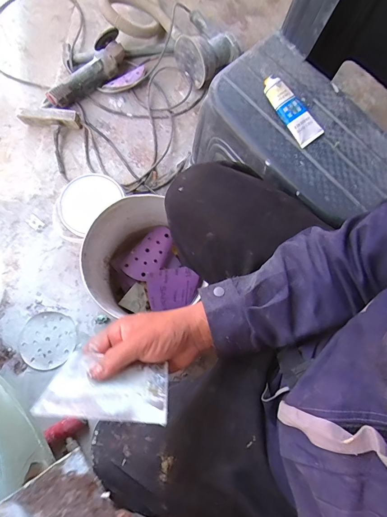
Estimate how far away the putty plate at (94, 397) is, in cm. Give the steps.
Edges: (31, 409), (167, 418)
Actual span ≈ 15.1 cm
Span in the image = √((167 - 31)² + (418 - 409)²) = 136 px
Focal length ≈ 320 px
Depth = focal length · actual span / span in the image = 320 · 15.1 / 136 = 35.5 cm
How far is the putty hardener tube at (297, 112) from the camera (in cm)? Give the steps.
Edges: (267, 77), (314, 141)
Actual span ≈ 14.6 cm
Span in the image = √((314 - 267)² + (141 - 77)²) = 79 px
Depth = focal length · actual span / span in the image = 320 · 14.6 / 79 = 59.1 cm
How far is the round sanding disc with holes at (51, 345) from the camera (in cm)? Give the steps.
Edges: (47, 311), (47, 371)
Actual span ≈ 15.2 cm
Span in the image = 371 - 311 = 60 px
Depth = focal length · actual span / span in the image = 320 · 15.2 / 60 = 81.1 cm
